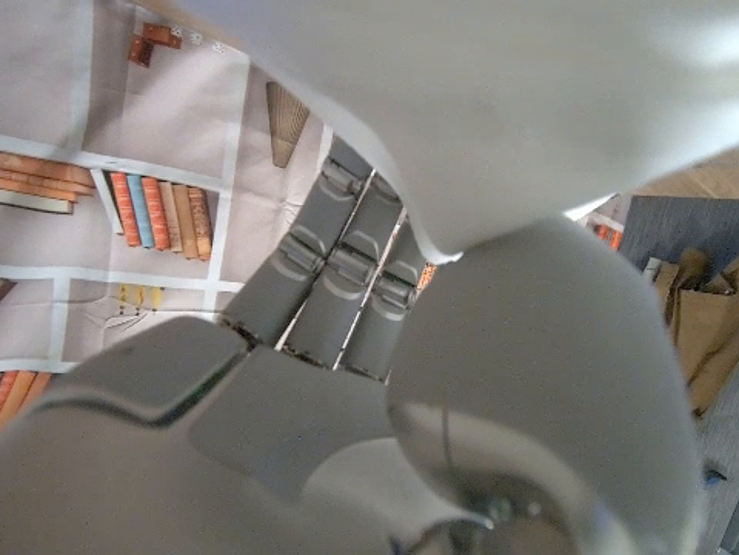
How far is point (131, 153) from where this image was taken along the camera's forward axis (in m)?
0.518

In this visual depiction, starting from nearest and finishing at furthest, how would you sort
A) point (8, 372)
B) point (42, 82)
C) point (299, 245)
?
point (299, 245) < point (42, 82) < point (8, 372)

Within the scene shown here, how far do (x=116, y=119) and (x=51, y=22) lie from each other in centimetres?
11.1

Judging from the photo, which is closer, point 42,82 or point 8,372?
point 42,82

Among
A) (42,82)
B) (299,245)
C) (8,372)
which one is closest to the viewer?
(299,245)

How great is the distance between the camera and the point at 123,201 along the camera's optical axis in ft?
1.737

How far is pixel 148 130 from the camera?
52.0cm

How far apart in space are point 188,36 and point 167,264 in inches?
12.35

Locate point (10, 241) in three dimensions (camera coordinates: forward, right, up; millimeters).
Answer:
(493, -494, 45)

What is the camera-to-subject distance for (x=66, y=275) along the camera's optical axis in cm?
52.7

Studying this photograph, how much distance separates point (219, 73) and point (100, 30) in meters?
0.142

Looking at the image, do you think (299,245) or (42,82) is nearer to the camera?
(299,245)

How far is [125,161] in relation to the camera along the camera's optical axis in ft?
1.697

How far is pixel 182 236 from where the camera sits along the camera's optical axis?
0.572 m

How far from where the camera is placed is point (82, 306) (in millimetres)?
544

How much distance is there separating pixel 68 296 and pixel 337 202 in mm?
625

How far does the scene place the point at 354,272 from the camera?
0.313 ft

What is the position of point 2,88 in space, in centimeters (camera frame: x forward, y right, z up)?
(45.3, -45.7, 21.6)

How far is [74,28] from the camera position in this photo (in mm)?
466

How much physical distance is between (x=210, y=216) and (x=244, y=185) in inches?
2.87

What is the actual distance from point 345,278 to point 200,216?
55.7 centimetres

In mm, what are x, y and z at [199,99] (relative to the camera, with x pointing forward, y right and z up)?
(537, -256, 248)
